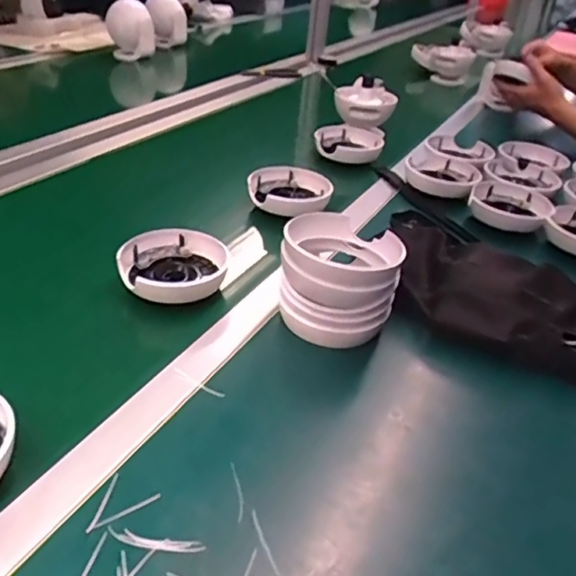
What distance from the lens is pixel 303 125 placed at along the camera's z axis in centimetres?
177.2

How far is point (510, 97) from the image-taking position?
1.40 metres

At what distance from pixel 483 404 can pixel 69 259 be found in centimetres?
103.5

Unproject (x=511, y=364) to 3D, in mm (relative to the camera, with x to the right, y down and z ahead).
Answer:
(220, 75, 571)

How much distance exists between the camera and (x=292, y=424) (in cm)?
49.1

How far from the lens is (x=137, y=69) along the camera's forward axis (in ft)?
5.05

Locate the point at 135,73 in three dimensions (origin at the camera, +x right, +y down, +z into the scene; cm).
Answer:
(-40.7, -57.1, 154.8)

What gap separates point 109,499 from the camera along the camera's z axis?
413 mm

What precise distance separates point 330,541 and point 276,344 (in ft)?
0.71

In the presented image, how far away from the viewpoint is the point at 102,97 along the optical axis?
1858 mm

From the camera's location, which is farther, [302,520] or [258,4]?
[258,4]

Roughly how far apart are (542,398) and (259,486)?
29.4cm

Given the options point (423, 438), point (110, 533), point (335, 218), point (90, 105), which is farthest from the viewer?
point (90, 105)

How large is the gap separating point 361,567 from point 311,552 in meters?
0.04

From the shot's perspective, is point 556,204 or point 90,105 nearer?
point 556,204

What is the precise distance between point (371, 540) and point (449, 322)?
0.834 feet

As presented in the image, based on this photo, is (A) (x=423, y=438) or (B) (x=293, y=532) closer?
(B) (x=293, y=532)

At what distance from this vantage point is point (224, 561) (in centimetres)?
38.1

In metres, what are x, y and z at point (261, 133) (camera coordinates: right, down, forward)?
(-0.071, -0.420, 1.584)

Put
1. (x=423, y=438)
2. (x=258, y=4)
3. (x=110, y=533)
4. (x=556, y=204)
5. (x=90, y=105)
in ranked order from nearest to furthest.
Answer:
(x=110, y=533) < (x=423, y=438) < (x=556, y=204) < (x=90, y=105) < (x=258, y=4)

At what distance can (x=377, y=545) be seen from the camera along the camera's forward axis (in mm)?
402

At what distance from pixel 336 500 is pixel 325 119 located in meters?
1.46

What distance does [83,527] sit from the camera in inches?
15.46
